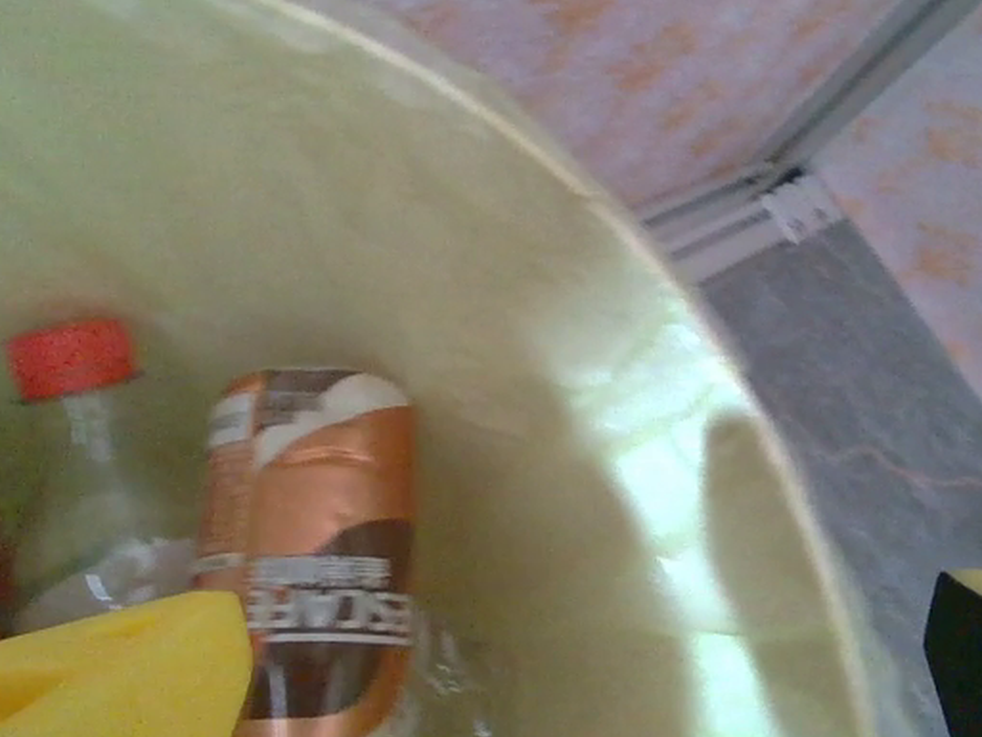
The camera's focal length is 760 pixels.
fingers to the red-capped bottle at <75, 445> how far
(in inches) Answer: 7.5
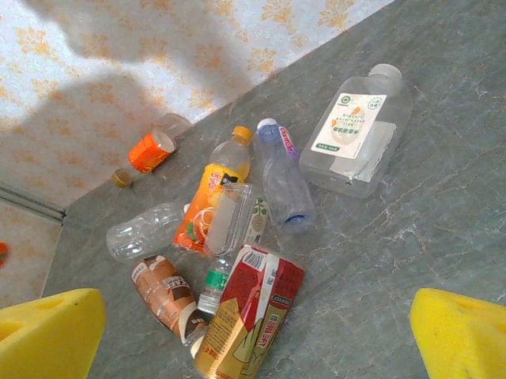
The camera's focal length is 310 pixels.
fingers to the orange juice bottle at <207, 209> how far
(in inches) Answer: 13.2
